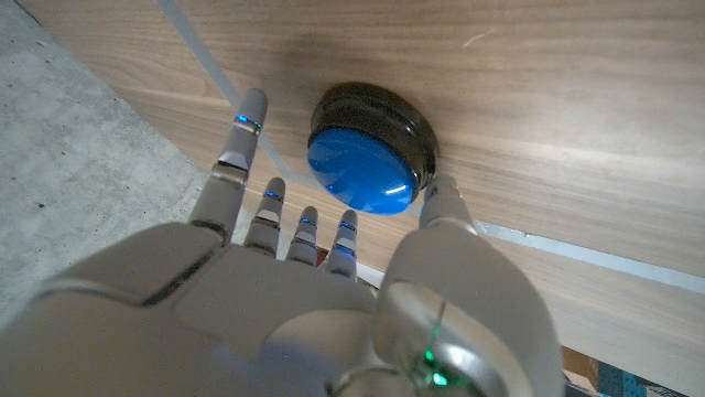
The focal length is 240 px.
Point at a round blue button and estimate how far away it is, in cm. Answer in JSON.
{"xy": [360, 171], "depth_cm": 14.1}
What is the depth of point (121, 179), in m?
0.330
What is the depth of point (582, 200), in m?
0.135
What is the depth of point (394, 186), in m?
0.139
